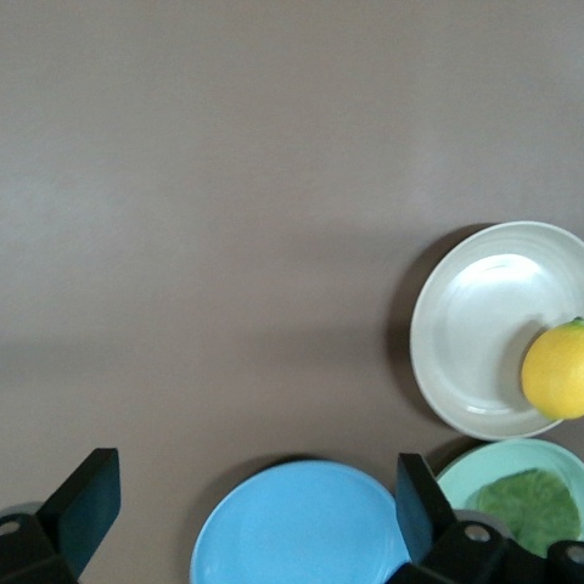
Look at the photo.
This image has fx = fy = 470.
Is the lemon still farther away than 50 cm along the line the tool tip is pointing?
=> No.
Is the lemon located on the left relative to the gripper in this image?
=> No.
